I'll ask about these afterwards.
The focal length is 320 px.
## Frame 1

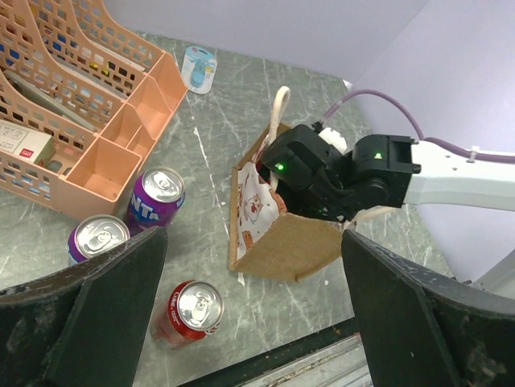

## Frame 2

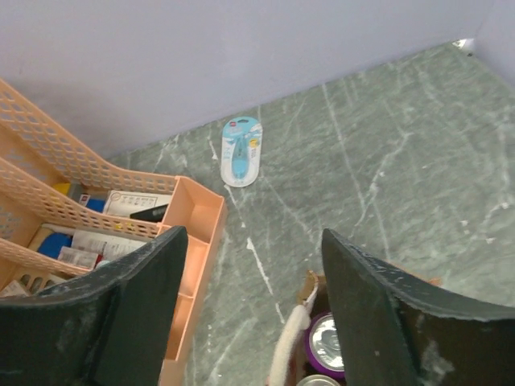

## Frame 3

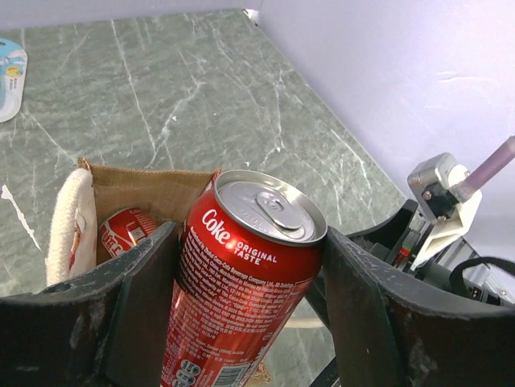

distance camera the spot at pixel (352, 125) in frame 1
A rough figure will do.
I'd estimate 94 centimetres.
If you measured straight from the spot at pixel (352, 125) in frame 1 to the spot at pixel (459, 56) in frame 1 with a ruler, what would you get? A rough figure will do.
Around 31 centimetres, point to point.
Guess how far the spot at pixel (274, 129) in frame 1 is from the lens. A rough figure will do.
I'd estimate 42 centimetres.
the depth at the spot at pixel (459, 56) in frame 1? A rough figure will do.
About 81 centimetres.
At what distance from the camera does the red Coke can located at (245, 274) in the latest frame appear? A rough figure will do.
It's 11 centimetres away.
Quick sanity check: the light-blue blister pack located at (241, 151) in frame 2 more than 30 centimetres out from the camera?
yes
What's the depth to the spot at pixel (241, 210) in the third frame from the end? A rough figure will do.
The spot at pixel (241, 210) in the third frame from the end sits about 51 centimetres away.
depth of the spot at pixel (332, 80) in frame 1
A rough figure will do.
That's 103 centimetres.
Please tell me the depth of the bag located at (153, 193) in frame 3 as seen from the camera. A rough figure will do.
Approximately 35 centimetres.
